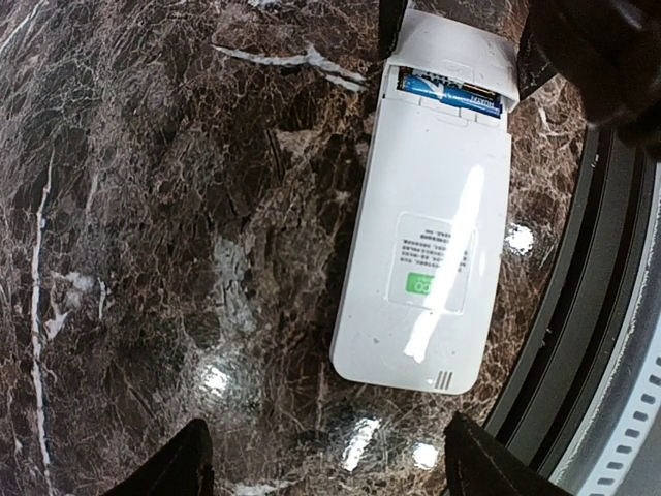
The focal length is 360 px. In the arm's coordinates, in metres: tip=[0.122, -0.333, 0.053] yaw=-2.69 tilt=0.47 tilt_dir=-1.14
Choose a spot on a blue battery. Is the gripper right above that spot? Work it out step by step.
Blue battery: pixel (455, 97)
Spot straight below the gripper: (328, 389)
Error right in the picture ≈ 0.052 m
Error up in the picture ≈ 0.114 m
Picture right, in the arm's axes = (cos(yaw), sin(yaw)) = (cos(-2.69), sin(-2.69)) = (-0.900, -0.436)
Picture up, in the arm's axes = (-sin(yaw), cos(yaw)) = (0.436, -0.900)
Move = error right · picture right + error up · picture up = 0.052 · (-0.900, -0.436) + 0.114 · (0.436, -0.900) = (0.003, -0.125) m
New position = tip + move = (0.122, -0.333) + (0.003, -0.125) = (0.125, -0.458) m
Distance to move = √(0.003² + (-0.125)²) = 0.125 m
Lined up (within 0.02 m)? 0.125 ≥ 0.02, so no
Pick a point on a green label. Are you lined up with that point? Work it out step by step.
Green label: pixel (418, 283)
Spot straight below the gripper: (328, 389)
Error right in the picture ≈ 0.032 m
Error up in the picture ≈ 0.043 m
Picture right, in the arm's axes = (cos(yaw), sin(yaw)) = (cos(-2.69), sin(-2.69)) = (-0.900, -0.436)
Picture up, in the arm's axes = (-sin(yaw), cos(yaw)) = (0.436, -0.900)
Move = error right · picture right + error up · picture up = 0.032 · (-0.900, -0.436) + 0.043 · (0.436, -0.900) = (-0.010, -0.053) m
New position = tip + move = (0.122, -0.333) + (-0.010, -0.053) = (0.112, -0.386) m
Distance to move = √((-0.010)² + (-0.053)²) = 0.054 m
Lined up (within 0.02 m)? 0.054 ≥ 0.02, so no
